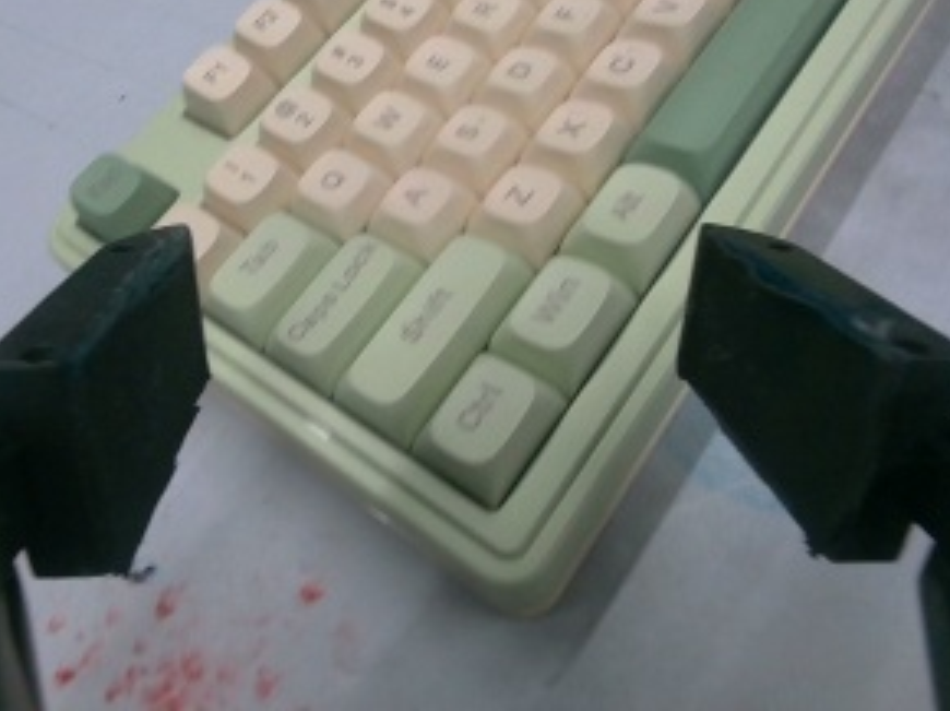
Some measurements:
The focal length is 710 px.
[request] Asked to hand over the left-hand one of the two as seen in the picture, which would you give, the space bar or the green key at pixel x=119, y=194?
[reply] the green key
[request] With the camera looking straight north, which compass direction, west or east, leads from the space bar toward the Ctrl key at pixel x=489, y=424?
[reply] west
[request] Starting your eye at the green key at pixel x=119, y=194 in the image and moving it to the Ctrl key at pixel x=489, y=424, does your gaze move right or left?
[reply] right
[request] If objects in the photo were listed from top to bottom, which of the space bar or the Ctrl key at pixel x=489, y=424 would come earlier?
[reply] the space bar
